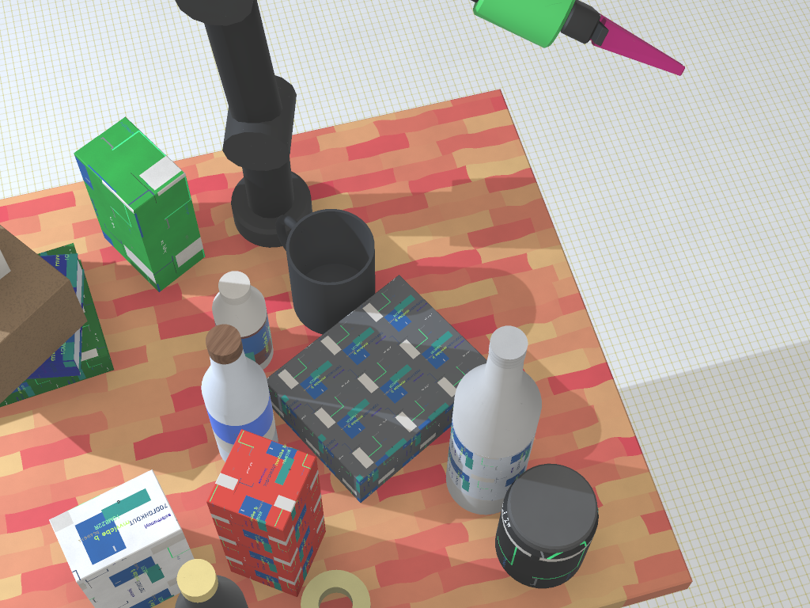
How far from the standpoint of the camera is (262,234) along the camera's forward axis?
1.40m

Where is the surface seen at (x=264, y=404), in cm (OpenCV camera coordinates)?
(-12.9, 9.2, 120.7)

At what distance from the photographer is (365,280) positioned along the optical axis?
4.300ft

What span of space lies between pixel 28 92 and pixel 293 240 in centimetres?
123.7

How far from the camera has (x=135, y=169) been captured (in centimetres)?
128.2

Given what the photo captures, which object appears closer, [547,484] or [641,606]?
[547,484]

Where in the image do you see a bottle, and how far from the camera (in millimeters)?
(244, 315), 1261 millimeters

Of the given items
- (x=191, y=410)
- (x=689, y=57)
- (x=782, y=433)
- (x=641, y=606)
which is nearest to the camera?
(x=191, y=410)

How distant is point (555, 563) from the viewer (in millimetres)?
1180

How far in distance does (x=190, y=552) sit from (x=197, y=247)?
35.9 cm

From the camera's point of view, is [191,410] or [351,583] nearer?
[351,583]

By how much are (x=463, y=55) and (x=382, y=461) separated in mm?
1329

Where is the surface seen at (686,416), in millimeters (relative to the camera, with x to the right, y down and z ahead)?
(446, 179, 2090)

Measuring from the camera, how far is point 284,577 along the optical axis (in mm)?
1203

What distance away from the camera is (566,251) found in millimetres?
2232

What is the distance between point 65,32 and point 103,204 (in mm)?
1220

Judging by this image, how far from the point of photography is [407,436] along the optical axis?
1.26 meters

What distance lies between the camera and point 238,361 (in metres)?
1.14
